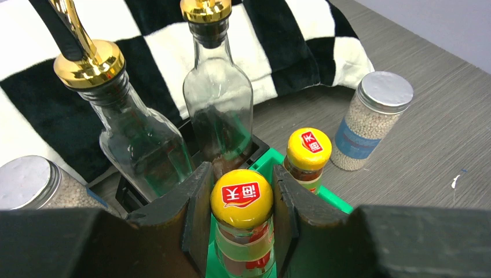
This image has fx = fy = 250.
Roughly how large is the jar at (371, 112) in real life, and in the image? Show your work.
Real size ≈ 15.3 cm
Opposite edges: (336, 165), (397, 74)
Size in pixels = √((397 - 336)² + (165 - 74)²) = 110 px
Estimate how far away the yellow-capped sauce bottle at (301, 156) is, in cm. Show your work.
Real size ≈ 2.9 cm
Opposite edges: (286, 152), (325, 164)
Size in pixels = √((325 - 286)² + (164 - 152)²) = 41 px
Distance = focal length · real size / size in pixels = 250 · 2.9 / 41 = 17.7 cm
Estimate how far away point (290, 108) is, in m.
0.461
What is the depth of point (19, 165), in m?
0.230
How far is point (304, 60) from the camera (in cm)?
36.9
